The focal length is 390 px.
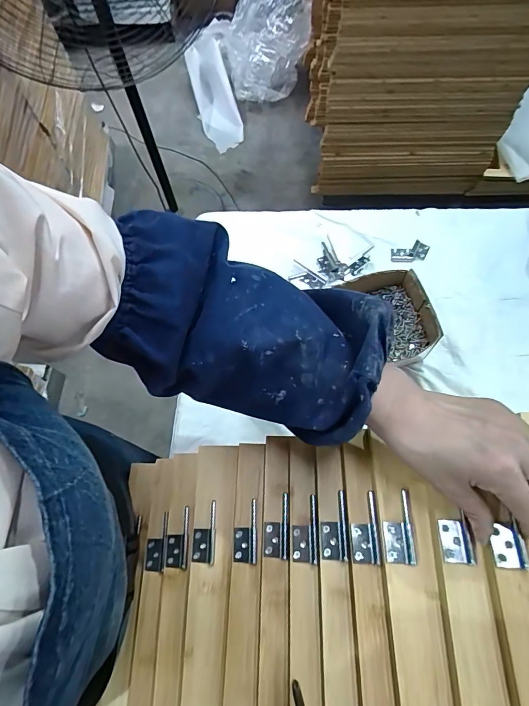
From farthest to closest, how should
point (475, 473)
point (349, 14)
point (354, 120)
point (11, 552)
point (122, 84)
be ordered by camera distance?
point (354, 120)
point (122, 84)
point (349, 14)
point (475, 473)
point (11, 552)

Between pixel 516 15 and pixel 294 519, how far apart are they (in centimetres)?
136.6

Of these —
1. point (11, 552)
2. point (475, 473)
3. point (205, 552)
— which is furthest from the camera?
point (205, 552)

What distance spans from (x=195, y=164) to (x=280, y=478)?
1983 mm

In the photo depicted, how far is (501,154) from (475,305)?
4.063 feet

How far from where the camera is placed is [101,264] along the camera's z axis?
0.241 m

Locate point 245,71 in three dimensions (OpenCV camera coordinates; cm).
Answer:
(-9.7, -148.0, 205.2)

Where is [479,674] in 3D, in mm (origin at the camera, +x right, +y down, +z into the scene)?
(151, 226, 274)

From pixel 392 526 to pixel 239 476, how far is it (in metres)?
0.158

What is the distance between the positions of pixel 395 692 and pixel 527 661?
0.094 meters

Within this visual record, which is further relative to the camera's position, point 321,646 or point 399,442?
point 321,646

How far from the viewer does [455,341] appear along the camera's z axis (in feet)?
1.694

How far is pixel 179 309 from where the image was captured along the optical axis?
0.880 ft

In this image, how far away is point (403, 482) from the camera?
33.8cm

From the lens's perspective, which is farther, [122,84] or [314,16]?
[314,16]

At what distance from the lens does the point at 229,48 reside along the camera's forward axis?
6.748 feet

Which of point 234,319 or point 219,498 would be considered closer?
point 234,319

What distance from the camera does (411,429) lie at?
0.907ft

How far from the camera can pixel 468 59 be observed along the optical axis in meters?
1.113

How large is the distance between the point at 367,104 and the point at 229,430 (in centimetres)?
123.6

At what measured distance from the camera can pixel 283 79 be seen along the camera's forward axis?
81.75 inches

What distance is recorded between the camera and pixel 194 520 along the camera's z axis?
40.0 centimetres

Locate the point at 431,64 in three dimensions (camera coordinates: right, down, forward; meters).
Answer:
(0.482, -0.833, 1.128)
